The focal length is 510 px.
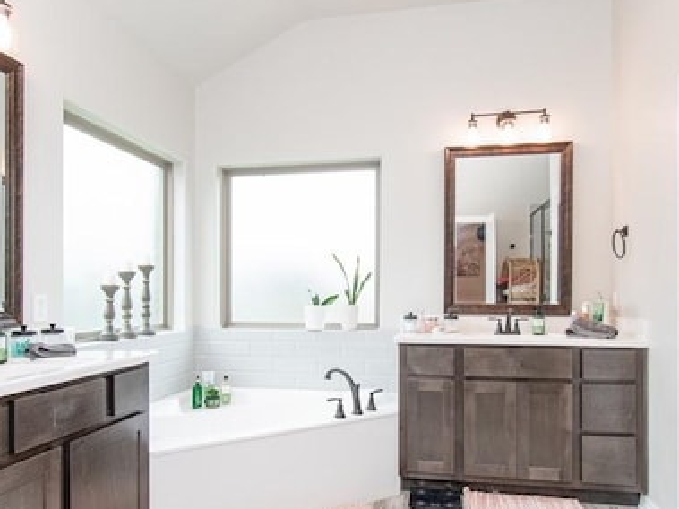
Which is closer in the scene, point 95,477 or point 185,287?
point 95,477

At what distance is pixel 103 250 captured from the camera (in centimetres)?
299

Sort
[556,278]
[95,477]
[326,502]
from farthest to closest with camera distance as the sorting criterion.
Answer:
[556,278], [326,502], [95,477]

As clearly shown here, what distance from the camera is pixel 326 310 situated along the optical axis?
3.60 meters

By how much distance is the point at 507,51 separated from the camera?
3.45 meters

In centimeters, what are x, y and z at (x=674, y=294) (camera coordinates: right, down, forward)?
(156, 19, 239)

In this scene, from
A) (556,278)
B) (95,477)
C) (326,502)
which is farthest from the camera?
(556,278)

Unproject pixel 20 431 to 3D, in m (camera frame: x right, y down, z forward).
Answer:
(-0.97, 0.54, 1.53)

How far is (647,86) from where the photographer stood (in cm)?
275

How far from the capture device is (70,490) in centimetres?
172

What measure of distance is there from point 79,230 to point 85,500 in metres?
1.52

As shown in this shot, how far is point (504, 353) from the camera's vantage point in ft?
9.51

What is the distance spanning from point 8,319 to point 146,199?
1529 mm

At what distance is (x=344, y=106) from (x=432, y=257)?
4.06ft

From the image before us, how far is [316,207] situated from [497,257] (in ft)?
4.41

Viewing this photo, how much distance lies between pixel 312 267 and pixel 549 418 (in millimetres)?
1857

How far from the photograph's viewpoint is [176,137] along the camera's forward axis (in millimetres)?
3544

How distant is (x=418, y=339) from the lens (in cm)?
297

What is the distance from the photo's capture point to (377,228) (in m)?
3.70

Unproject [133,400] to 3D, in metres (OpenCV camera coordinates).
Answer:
(-0.85, 0.60, 2.08)

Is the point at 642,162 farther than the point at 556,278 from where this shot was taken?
No

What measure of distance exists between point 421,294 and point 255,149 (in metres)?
1.60
